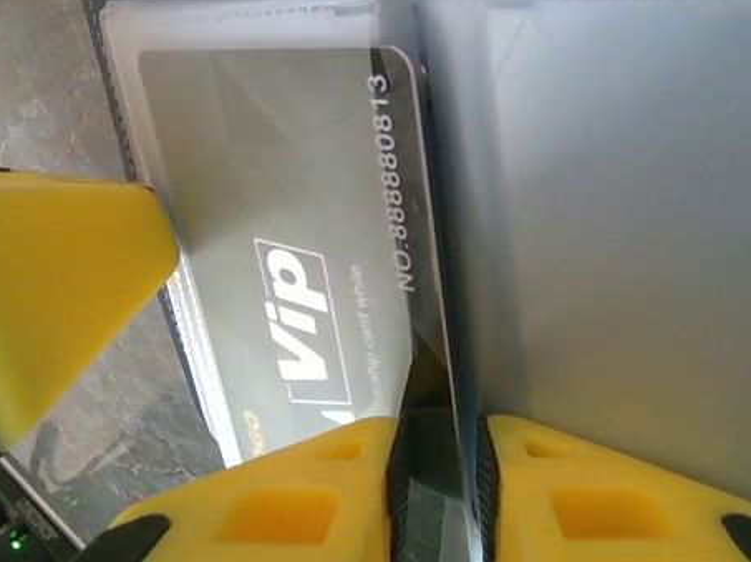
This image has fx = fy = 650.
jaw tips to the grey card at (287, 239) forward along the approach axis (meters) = 0.016
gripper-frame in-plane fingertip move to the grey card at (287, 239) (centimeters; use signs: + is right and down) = -2.3, -2.5
